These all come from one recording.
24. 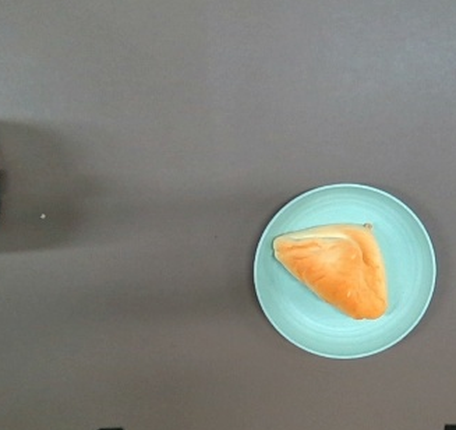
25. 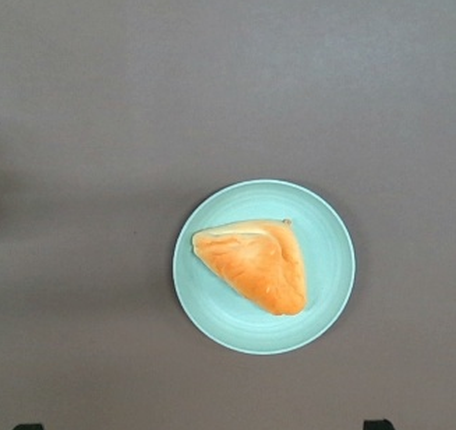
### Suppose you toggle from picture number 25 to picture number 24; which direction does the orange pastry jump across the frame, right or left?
Right

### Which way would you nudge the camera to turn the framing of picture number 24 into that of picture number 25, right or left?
Right

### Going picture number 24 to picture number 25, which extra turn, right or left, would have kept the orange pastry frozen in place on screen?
Left

